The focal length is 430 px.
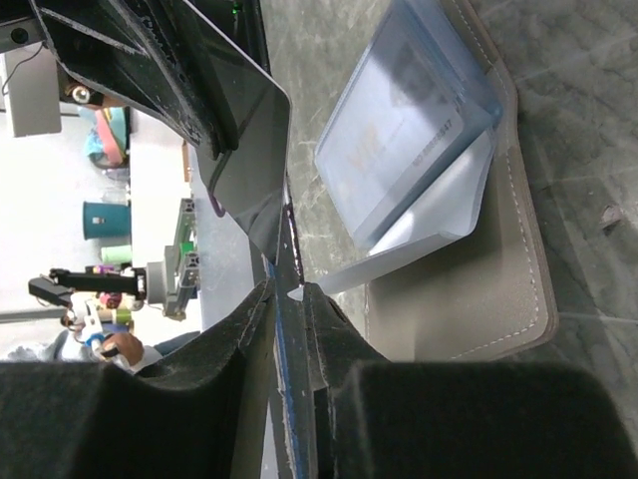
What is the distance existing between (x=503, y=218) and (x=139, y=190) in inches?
118.28

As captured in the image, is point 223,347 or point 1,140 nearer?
point 223,347

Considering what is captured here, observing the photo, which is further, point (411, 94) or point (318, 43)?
point (318, 43)

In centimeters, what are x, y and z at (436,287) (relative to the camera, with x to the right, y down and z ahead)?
(4.2, 1.7, 15.7)

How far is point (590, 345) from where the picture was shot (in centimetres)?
12.6

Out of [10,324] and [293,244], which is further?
[10,324]

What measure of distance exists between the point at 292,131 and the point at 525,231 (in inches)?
9.99

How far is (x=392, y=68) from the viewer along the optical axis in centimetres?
16.9

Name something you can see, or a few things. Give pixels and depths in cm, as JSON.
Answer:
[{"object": "dark glossy sheet", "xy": [257, 150], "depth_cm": 13.5}]

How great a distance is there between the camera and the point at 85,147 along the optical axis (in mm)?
2814

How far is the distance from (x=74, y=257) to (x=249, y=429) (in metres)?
2.95

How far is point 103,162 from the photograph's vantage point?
286.5 cm

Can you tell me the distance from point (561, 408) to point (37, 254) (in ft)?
10.01

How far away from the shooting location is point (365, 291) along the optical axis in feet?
0.77

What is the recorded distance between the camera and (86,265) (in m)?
2.63

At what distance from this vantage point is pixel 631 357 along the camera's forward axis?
0.12 meters

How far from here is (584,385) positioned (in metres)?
0.03

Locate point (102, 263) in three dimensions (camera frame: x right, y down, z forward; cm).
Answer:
(-135.5, 15.2, 264.3)
